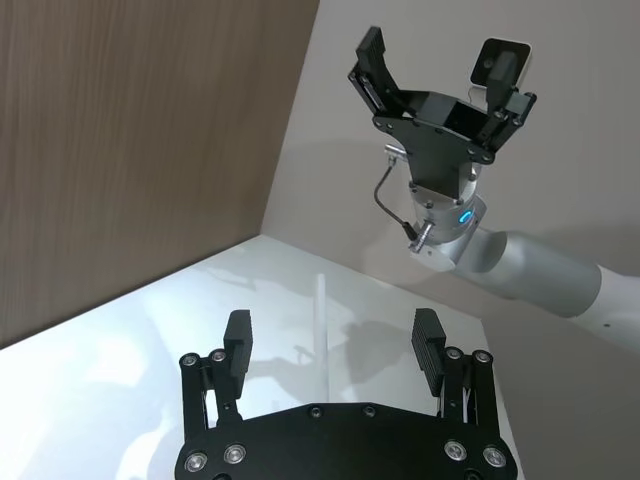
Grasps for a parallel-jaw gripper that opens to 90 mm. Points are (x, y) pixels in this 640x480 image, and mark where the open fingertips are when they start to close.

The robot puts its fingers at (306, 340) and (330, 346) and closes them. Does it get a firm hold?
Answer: Yes

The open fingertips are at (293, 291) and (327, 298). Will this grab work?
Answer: No

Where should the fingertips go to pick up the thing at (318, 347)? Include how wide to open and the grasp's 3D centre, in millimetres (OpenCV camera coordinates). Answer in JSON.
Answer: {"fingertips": [[306, 334], [330, 339]], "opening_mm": 33, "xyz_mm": [-1, 128, 530]}

